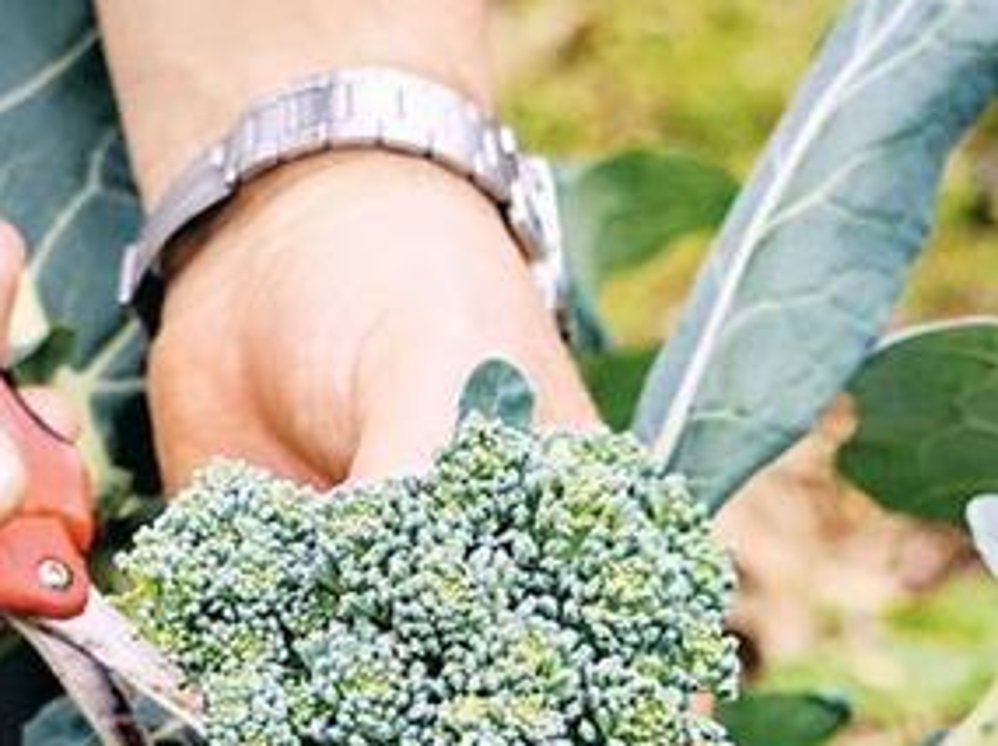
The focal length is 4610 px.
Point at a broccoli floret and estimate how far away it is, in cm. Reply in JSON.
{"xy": [449, 649], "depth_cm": 80.4}
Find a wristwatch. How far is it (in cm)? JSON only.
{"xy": [355, 127], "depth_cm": 98.7}
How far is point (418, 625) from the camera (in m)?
0.802
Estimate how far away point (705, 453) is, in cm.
98.0
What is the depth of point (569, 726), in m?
0.803
